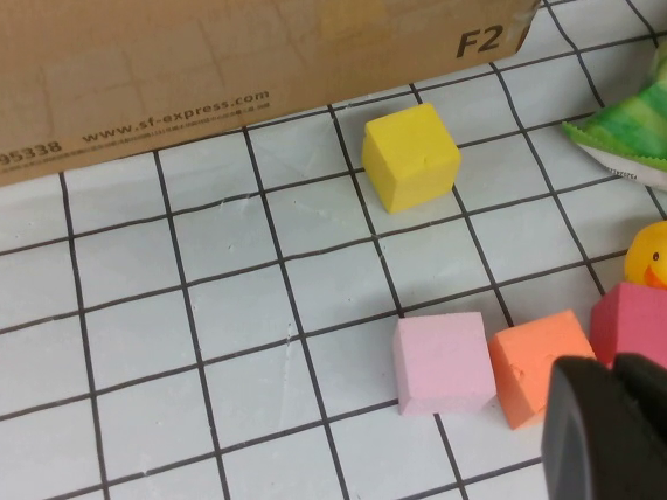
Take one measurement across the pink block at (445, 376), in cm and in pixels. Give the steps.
Physical size ~ 4.3 cm
Opposite edges: (440, 316), (448, 411)
Apparent size = sqrt((448 - 440)**2 + (411 - 316)**2) = 95 px
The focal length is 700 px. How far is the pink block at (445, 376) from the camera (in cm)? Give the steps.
Distance from the camera = focal length * physical size / apparent size = 700 * 4.3 / 95 = 31.7 cm
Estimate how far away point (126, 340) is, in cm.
33.9
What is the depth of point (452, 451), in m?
0.32
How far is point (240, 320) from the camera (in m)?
0.34
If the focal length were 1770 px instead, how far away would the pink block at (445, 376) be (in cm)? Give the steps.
Distance from the camera = focal length * physical size / apparent size = 1770 * 4.3 / 95 = 80.1 cm
